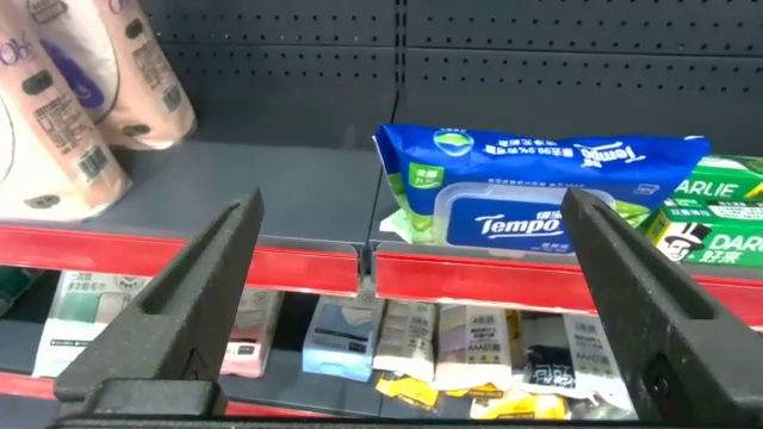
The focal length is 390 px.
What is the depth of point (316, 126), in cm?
46.6
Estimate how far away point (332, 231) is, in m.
0.349
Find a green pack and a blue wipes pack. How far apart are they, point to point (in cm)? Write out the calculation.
Green pack: at (706, 231), depth ≈ 28.2 cm
Blue wipes pack: at (481, 182), depth ≈ 26.4 cm
Difference in the image plane ≈ 17.1 cm
Depth difference = 28.2 - 26.4 = 1.8 cm
Distance = √(difference in the image plane² + depth difference²) = √(17.1² + 1.8²) = 17.2 cm
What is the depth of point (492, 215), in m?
0.281
